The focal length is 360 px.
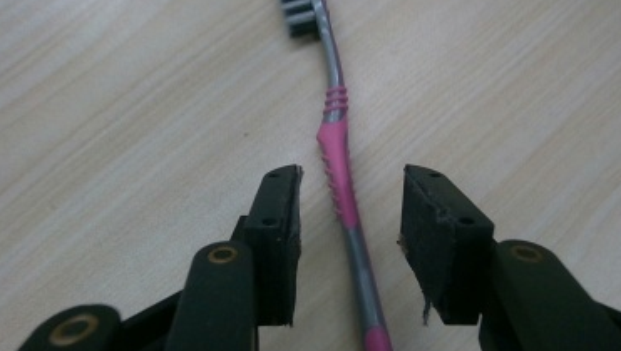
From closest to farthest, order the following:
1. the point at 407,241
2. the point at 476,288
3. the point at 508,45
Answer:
the point at 476,288 < the point at 407,241 < the point at 508,45

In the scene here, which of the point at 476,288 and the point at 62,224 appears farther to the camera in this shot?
the point at 62,224

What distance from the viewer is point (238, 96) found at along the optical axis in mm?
141

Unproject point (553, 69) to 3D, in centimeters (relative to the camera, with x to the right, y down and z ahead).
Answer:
(9.4, -4.1, 13.5)

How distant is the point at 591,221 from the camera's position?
12.2 cm

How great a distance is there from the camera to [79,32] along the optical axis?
0.500 ft

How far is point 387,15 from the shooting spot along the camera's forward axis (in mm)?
145

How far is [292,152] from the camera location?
135 millimetres

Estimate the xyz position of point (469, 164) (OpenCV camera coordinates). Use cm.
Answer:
(5.8, -0.4, 12.9)

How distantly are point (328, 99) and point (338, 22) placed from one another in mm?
36

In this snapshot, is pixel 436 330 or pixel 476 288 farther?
pixel 436 330

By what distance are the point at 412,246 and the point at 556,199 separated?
69 millimetres

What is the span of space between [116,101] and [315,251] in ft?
0.32

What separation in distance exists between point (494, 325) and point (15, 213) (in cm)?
15.9

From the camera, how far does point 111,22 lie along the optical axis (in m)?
0.15

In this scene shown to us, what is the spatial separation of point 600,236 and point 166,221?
152 mm

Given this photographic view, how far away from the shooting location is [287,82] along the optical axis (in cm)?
14.1

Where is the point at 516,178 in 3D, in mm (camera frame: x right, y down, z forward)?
(74, 1, 127)

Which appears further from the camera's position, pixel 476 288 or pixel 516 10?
pixel 516 10

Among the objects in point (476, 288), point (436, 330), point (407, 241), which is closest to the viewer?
point (476, 288)

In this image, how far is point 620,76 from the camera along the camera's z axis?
0.13 m

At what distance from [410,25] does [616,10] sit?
0.08m

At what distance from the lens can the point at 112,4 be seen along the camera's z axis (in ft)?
0.51
